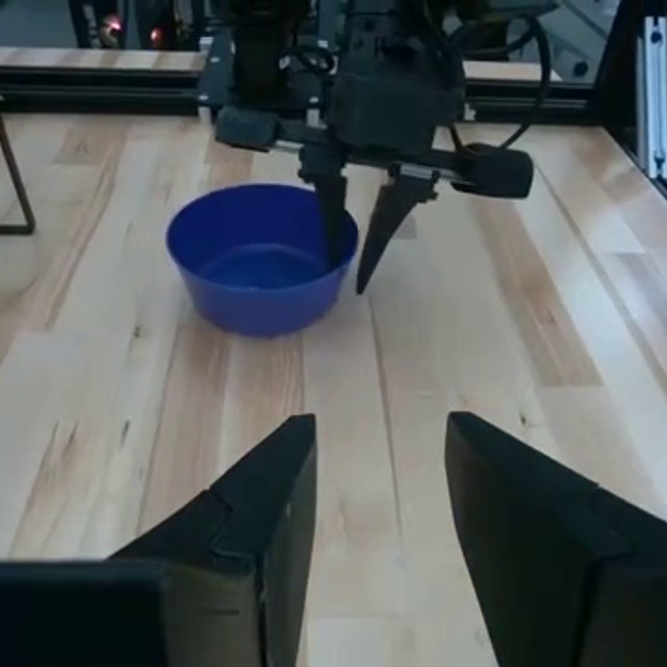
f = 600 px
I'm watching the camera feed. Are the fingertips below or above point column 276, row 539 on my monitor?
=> Above.
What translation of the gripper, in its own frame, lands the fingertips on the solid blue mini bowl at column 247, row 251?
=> Left: 7.2 cm / down: 3.2 cm / forward: 33.0 cm.
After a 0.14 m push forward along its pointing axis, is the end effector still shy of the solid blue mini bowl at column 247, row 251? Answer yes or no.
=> Yes.
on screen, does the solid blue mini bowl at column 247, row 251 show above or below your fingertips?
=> Above.
